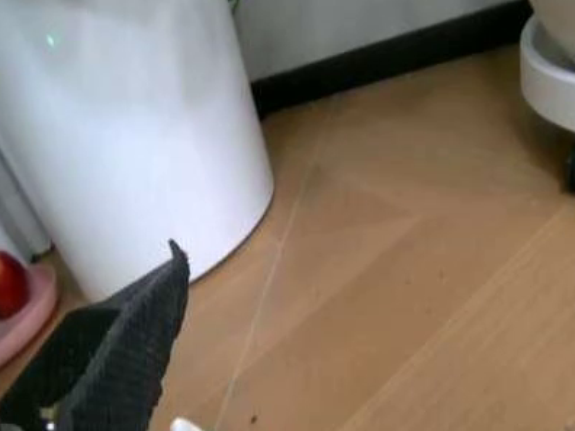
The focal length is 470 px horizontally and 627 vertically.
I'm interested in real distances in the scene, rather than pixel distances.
Kindly provide the distance between pixel <363, 79> and pixel <376, 86>.
Answer: 1.5 inches
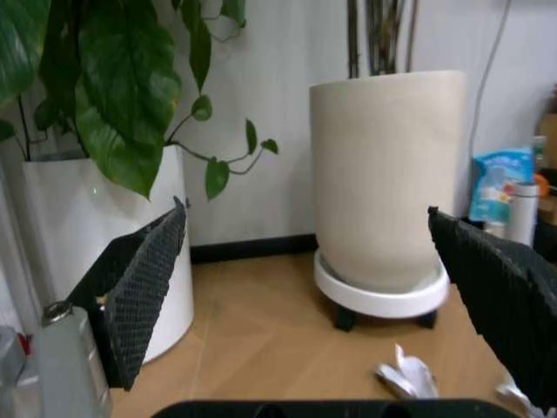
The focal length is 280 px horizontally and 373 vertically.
Kindly provide the distance between pixel <295, 159> and pixel <103, 165>.
Answer: 30.0 inches
